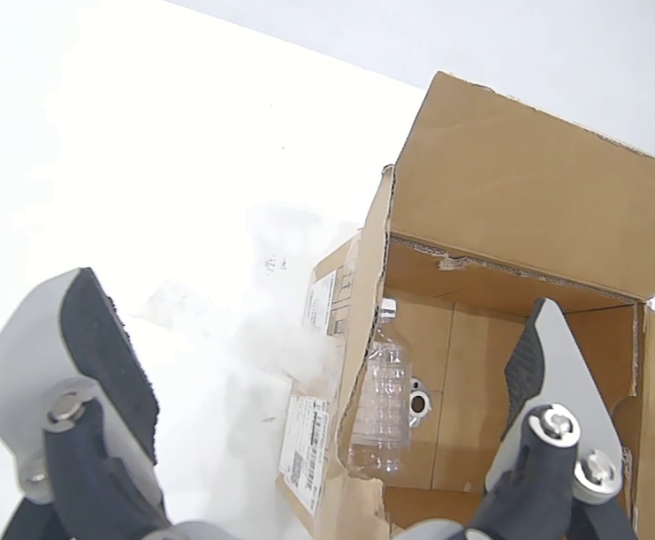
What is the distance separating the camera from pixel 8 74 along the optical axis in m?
0.421

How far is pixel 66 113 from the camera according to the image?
0.432m

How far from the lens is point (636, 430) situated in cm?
38.6

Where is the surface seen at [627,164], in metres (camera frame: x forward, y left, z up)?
(0.320, -0.230, 0.081)

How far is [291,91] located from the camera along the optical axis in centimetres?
51.5

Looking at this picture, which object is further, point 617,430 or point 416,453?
point 416,453

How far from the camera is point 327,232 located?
49.8 cm

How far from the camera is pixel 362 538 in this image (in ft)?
0.633

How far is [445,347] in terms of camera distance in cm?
50.8

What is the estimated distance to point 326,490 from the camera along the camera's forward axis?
0.224 meters

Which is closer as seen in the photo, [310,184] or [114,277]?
[114,277]

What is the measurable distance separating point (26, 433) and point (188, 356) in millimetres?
364

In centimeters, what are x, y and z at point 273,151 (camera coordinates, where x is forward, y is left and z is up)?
(49.5, 6.3, 13.8)

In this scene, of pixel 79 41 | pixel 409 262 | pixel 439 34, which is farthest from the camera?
pixel 439 34

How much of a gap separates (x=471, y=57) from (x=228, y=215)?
4.269 ft

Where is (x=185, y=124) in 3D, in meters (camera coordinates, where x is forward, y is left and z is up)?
(0.469, 0.158, 0.162)

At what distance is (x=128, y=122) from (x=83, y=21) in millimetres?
129

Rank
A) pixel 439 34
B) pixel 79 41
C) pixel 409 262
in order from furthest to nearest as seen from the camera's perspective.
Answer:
pixel 439 34 > pixel 79 41 > pixel 409 262

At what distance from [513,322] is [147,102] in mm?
511

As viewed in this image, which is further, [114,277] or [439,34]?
[439,34]

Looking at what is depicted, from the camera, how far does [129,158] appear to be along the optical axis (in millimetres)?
444

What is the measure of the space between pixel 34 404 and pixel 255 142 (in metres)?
0.446

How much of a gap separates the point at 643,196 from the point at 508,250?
0.372 feet
